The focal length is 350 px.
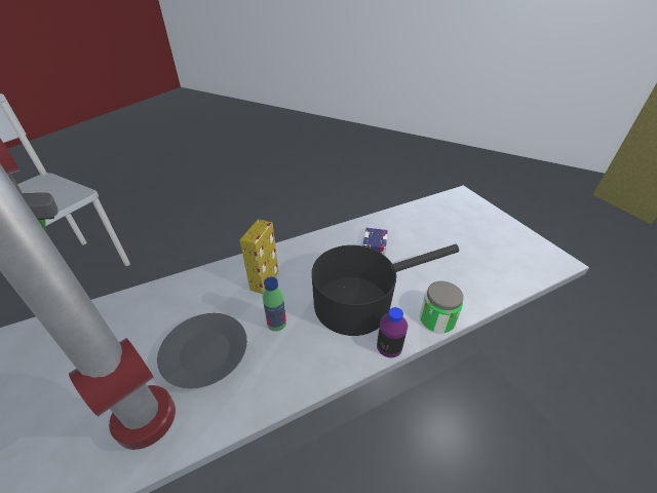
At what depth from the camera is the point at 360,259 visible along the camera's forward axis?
3.060 feet

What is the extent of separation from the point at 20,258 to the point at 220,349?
44.5cm

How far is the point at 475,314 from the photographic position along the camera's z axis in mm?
884

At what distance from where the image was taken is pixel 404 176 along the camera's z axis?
2.722 meters

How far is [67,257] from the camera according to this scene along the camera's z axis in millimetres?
2007

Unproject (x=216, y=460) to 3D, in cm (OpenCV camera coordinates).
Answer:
(-38.8, 73.9, 122.0)

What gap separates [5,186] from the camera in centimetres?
42.4

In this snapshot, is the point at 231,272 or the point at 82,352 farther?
the point at 231,272

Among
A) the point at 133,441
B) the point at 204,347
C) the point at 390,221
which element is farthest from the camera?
the point at 390,221

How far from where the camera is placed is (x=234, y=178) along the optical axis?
2.690 m

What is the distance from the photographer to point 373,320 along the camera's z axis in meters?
0.813

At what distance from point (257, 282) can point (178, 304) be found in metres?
0.209

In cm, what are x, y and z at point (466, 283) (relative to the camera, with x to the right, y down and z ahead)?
(37.7, 10.2, 96.5)

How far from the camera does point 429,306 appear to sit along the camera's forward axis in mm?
806

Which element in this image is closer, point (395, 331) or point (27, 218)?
point (27, 218)

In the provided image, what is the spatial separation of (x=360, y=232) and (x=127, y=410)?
767 mm

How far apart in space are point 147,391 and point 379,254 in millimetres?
572
